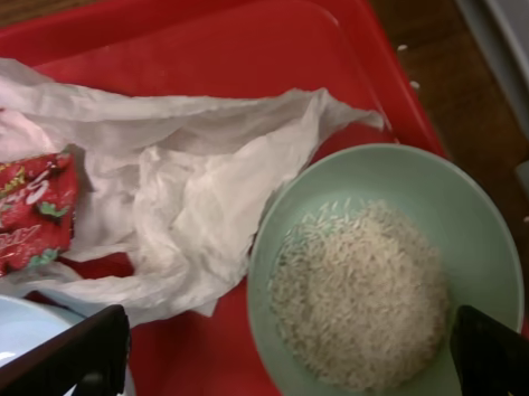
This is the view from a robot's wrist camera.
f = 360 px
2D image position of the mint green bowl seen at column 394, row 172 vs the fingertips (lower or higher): Higher.
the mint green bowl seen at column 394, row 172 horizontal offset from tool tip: Right: 1.9 in.
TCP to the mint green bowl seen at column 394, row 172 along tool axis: 3.4 in.
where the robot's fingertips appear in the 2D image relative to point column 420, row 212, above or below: Below.
